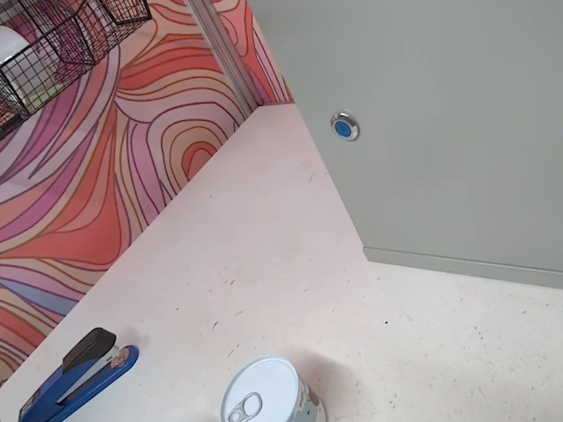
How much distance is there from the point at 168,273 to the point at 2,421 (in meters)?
0.28

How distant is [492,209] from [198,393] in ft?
1.16

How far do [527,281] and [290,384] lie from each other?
0.757 ft

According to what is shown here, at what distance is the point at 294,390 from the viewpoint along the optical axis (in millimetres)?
347

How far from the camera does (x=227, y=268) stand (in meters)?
0.61

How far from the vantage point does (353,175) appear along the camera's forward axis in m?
0.41

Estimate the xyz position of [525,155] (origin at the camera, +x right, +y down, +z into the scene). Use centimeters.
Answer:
(17.4, -3.7, 29.6)

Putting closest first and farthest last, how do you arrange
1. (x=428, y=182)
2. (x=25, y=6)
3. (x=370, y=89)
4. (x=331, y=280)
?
(x=370, y=89) < (x=428, y=182) < (x=331, y=280) < (x=25, y=6)

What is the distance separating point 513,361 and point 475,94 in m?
0.20

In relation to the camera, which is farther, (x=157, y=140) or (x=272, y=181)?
(x=157, y=140)

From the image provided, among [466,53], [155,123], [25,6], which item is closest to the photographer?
[466,53]

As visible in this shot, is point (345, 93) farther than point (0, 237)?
No

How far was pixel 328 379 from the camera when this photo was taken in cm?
41.0

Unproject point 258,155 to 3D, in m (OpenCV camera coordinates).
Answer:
(-0.040, -0.096, 0.819)

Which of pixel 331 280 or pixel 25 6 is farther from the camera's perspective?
pixel 25 6

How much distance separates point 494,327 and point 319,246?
24.3 centimetres

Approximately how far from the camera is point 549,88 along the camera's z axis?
257mm

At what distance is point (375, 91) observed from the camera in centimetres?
33.2

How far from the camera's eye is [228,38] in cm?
96.2

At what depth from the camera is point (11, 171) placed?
73.9 cm

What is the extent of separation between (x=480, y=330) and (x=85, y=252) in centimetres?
70.1

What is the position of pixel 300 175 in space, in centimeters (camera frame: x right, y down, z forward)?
(3.2, -5.2, 70.0)

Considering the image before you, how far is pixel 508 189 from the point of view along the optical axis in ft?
1.06
